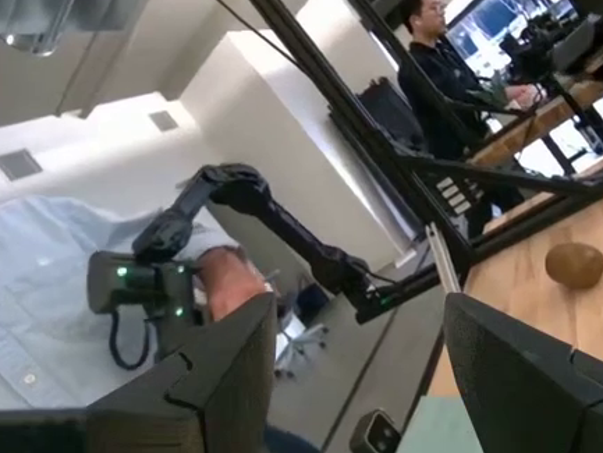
Prompt: If you stretched a string from point (56, 124) straight to point (340, 188), how long would it be? (Unit: feet) Round it. Reply in plain English.
Response: The estimated distance from point (340, 188) to point (56, 124) is 8 feet.

Prompt: If you stretched a string from point (98, 49) straight to point (421, 201), how long would it be? (Unit: feet) Round it. Reply in plain English.
Response: The estimated distance from point (421, 201) to point (98, 49) is 12 feet.

Prompt: If you stretched a string from point (332, 101) straight to point (307, 396), how long would it be? (Unit: feet) Round it. Reply in plain English.
Response: The estimated distance from point (307, 396) to point (332, 101) is 10 feet.

